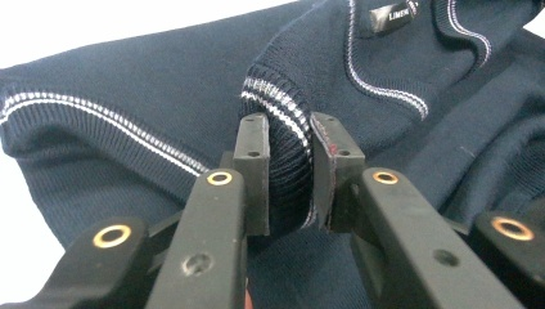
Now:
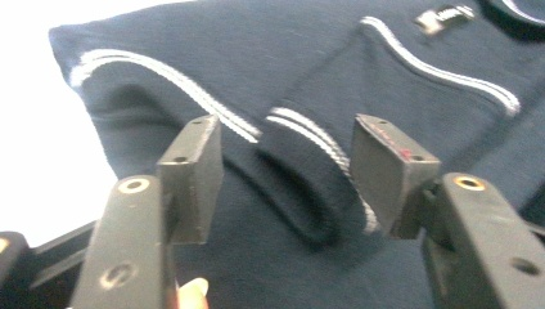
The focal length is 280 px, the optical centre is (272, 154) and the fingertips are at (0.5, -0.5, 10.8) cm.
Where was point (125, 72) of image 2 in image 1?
[50, 113]
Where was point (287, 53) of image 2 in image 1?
[220, 81]
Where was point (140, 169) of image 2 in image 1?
[70, 204]
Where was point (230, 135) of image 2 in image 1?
[163, 164]
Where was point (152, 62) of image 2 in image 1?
[79, 101]
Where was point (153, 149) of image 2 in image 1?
[84, 184]
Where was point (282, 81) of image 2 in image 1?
[216, 108]
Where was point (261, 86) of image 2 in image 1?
[194, 115]
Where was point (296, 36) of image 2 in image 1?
[229, 65]
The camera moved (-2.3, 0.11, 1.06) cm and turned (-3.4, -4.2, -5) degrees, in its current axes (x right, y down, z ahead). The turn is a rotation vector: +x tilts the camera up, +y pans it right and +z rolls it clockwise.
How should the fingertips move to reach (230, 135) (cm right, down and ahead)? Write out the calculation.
In image 1: (163, 164)
Lens distortion: small
Without the rotation = (163, 164) rotated by (3.4, 4.2, 5) degrees = (186, 139)
Parallax in x = 186 − 230 = -44 px
Pixels from centre = 186 − 272 = -86 px
Depth = (focal length × move right − pixels from centre × move ahead) ÷ parallax = (280 × (-2.3) − (-86) × 1.06) ÷ (-44) = (-644 − (-91.16)) ÷ (-44) = -552.84 ÷ (-44) = 12.6 cm
Right of the camera = (x − centre x) × depth ÷ focal length = (230 − 272) × 12.6 ÷ 280 = -1.9 cm
Down from the camera = (y − centre y) × depth ÷ focal length = (135 − 154) × 12.6 ÷ 280 = -0.9 cm
Offset = (right, down, depth) − fingertips = (-1.9, -0.9, 12.6) − (0.5, -0.5, 10.8) = (-2.4, -0.4, 1.8) cm
Between the fingers? no
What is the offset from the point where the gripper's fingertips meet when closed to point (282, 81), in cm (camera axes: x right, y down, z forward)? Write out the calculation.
In image 1: (216, 108)
Lens distortion: small
Without the rotation = (216, 108) rotated by (3.4, 4.2, 5) degrees = (241, 88)
Parallax in x = 241 − 282 = -41 px
Pixels from centre = 241 − 272 = -31 px
Depth = (focal length × move right − pixels from centre × move ahead) ÷ parallax = (280 × (-2.3) − (-31) × 1.06) ÷ (-41) = (-644 − (-32.86)) ÷ (-41) = -611.14 ÷ (-41) = 14.9 cm
Right of the camera = (x − centre x) × depth ÷ focal length = (282 − 272) × 14.9 ÷ 280 = 0.5 cm
Down from the camera = (y − centre y) × depth ÷ focal length = (81 − 154) × 14.9 ÷ 280 = -3.9 cm
Offset = (right, down, depth) − fingertips = (0.5, -3.9, 14.9) − (0.5, -0.5, 10.8) = (0.0, -3.4, 4.1) cm
Between the fingers? no
